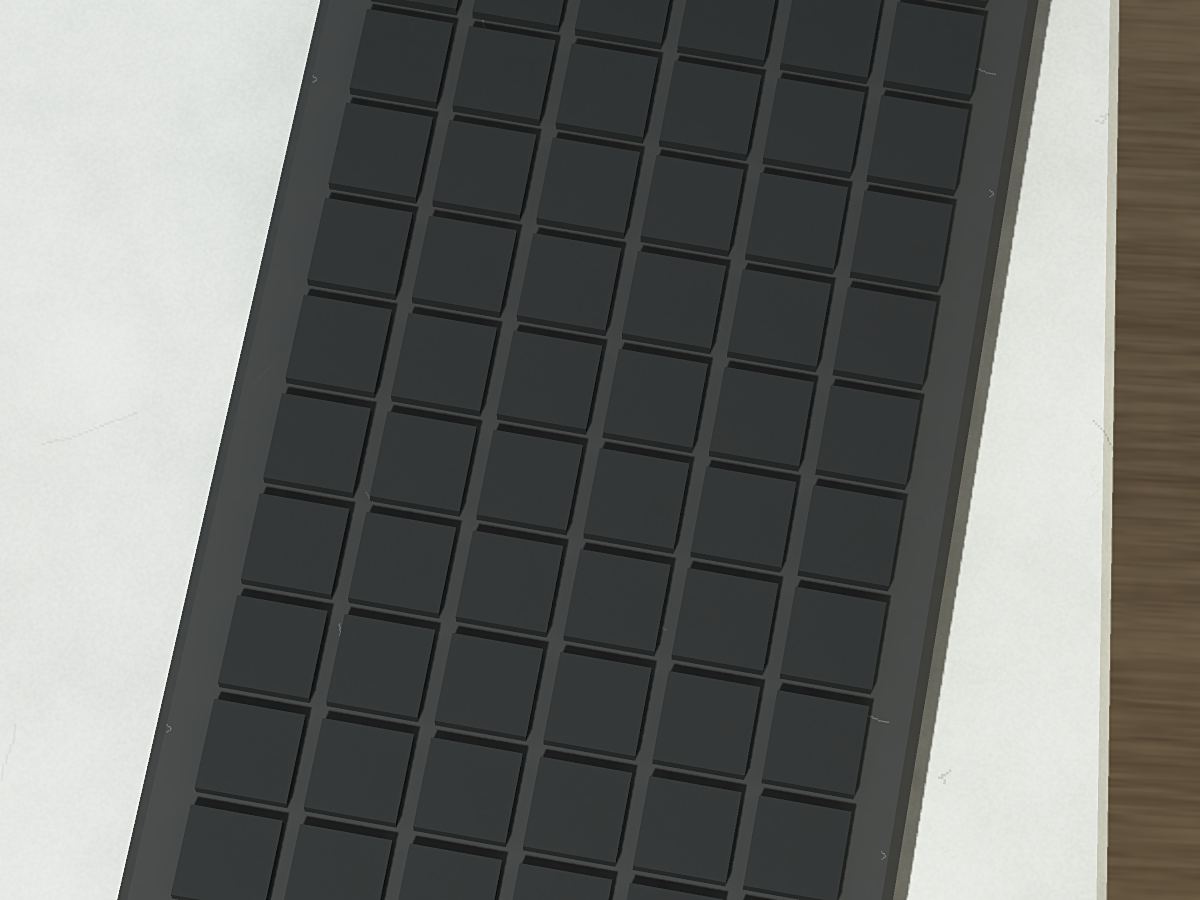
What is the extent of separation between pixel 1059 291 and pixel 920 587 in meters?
0.069

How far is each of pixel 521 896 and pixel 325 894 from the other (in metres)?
0.033

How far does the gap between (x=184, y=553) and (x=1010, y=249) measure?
16.0cm

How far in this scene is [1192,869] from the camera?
159.7 cm

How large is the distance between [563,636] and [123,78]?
0.140m

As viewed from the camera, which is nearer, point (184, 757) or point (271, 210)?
point (184, 757)

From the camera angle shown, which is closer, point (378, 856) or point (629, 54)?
point (378, 856)

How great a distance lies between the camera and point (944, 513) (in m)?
0.733

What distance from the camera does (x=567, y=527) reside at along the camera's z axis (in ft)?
2.397

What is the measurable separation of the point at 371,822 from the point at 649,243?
0.117m

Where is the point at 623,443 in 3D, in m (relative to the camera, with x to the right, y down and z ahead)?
(0.004, -0.001, 0.737)

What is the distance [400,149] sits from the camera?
2.470 ft

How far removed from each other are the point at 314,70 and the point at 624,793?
5.82 inches

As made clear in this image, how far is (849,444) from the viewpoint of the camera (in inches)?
28.91

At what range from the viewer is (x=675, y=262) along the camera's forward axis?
74.6 cm

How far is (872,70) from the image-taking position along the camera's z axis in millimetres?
762

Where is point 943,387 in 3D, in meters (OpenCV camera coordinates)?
(0.061, -0.011, 0.741)

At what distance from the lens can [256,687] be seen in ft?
2.358

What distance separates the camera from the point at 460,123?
2.476 ft

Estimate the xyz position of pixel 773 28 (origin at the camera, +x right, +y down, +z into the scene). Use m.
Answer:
(0.032, -0.077, 0.765)

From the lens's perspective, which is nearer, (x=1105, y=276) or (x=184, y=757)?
(x=184, y=757)
